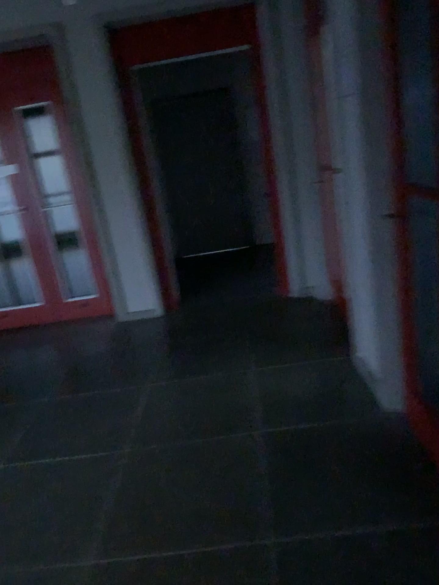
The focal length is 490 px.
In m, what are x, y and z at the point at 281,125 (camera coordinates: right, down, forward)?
(0.51, -1.31, 3.99)

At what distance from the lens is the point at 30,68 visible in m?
4.11

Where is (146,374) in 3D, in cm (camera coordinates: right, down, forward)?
(-49, 60, 328)

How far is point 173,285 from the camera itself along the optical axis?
4562 millimetres

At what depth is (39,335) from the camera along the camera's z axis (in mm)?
4387

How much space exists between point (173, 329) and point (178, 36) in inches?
92.4

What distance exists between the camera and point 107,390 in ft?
10.3

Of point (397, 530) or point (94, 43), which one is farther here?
point (94, 43)

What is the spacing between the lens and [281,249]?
169 inches

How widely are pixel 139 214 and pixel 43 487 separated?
248 centimetres

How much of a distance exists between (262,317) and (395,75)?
7.63 feet

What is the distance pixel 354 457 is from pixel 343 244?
134cm

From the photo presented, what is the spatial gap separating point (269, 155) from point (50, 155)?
194 cm

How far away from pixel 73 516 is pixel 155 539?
420 millimetres

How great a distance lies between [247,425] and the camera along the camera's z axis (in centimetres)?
248

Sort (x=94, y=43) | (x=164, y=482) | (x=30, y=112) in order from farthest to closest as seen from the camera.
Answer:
(x=30, y=112)
(x=94, y=43)
(x=164, y=482)

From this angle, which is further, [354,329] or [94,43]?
[94,43]

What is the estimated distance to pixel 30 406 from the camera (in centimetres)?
307

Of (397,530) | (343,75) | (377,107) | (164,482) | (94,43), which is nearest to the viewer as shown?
(397,530)

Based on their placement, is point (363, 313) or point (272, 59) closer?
point (363, 313)

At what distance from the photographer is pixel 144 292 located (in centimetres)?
436

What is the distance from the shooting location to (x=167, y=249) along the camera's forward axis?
14.8 ft

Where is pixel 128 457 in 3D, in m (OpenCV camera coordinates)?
(-0.44, 0.83, 2.37)
